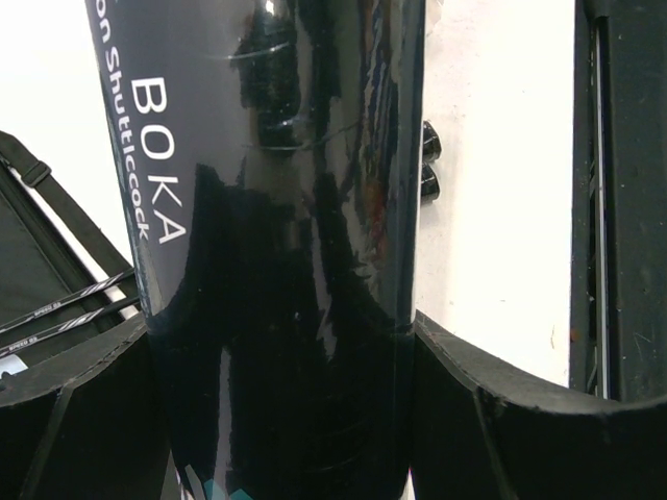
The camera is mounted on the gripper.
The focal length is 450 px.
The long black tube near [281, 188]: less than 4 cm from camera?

No

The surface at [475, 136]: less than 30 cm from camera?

No

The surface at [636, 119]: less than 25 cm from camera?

No

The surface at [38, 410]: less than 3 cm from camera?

No

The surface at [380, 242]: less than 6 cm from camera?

No

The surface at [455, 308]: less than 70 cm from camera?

Yes

